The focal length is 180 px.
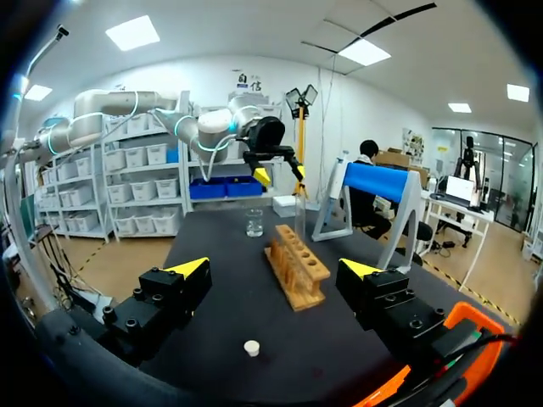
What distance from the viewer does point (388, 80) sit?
2397mm

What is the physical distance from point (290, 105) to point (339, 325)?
2.489 metres

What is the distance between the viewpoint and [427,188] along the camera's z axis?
319.5 centimetres

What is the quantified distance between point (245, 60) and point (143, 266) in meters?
3.021

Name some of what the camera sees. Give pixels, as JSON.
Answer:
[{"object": "rack", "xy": [296, 262]}]

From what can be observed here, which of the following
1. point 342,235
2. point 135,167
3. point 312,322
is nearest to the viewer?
point 312,322

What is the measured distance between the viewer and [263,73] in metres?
2.236

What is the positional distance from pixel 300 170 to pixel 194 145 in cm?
40.1

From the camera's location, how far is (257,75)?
2.225 metres

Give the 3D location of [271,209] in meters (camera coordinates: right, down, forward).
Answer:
(-0.020, 0.057, 0.918)

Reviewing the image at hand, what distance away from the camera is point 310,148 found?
2.736 m

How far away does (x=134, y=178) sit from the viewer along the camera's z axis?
6.562 feet

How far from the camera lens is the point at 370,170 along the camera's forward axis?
403mm

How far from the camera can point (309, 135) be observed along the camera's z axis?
8.807 feet

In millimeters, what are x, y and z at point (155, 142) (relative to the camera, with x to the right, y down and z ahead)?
(-1641, -758, 1983)

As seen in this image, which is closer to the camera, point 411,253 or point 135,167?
point 411,253

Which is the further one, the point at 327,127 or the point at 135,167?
the point at 327,127

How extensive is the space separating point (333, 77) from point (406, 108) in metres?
2.396
